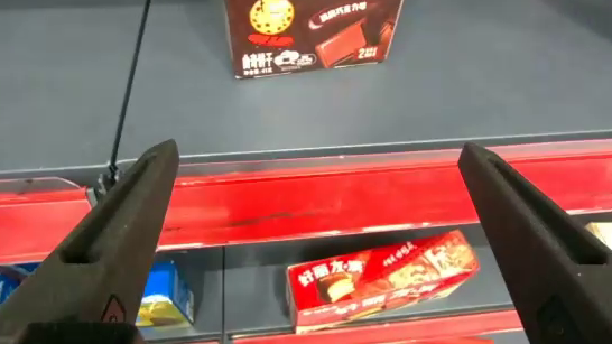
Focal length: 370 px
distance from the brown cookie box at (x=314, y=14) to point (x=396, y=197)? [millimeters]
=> 103 mm
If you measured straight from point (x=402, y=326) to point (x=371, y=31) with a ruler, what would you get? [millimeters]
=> 478 mm
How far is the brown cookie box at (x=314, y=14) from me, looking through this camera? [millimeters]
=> 184 mm
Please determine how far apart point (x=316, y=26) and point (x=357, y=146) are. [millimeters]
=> 67 mm
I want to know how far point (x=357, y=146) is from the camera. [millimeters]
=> 188 mm
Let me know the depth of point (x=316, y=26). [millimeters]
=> 190 mm
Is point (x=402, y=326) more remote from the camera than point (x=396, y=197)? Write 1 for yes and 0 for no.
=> 1
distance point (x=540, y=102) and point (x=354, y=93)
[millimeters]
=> 108 mm
